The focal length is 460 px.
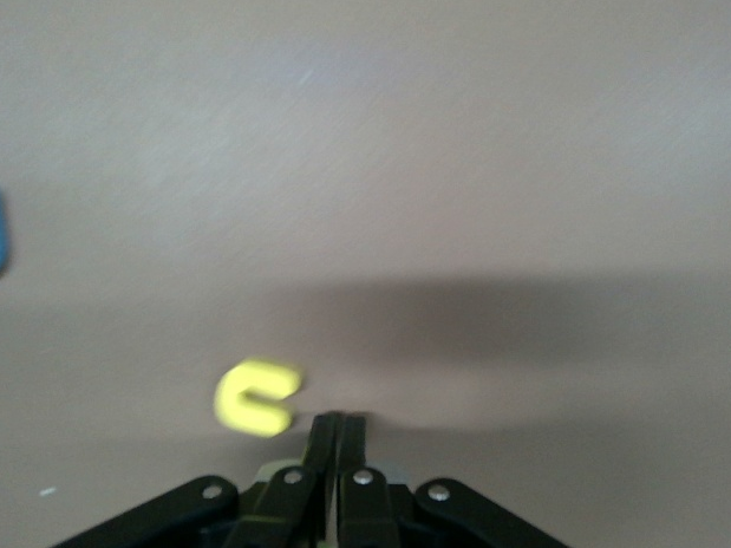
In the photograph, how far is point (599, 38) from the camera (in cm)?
14.8

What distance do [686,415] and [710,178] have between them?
0.272ft

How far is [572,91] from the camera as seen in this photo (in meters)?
0.150

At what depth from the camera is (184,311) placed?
16.1cm

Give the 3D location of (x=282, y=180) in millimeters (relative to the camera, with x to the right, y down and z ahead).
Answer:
(-28, -32, 155)

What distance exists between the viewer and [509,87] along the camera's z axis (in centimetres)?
15.1

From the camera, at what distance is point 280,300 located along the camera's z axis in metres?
0.159

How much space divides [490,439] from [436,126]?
0.365 ft

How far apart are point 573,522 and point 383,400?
3.31 inches

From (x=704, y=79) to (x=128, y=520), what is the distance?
0.209 m

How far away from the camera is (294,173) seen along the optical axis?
6.10 inches

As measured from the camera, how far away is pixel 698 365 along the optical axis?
158mm

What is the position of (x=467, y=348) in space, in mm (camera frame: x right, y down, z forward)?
(36, 26, 160)

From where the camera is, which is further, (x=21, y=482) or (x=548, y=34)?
(x=21, y=482)

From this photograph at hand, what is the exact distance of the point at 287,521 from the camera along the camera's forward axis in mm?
96

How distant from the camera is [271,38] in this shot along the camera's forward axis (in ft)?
0.496

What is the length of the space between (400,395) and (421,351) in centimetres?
1.7

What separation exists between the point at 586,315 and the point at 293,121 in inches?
4.75

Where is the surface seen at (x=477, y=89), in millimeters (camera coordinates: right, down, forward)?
(37, -61, 151)
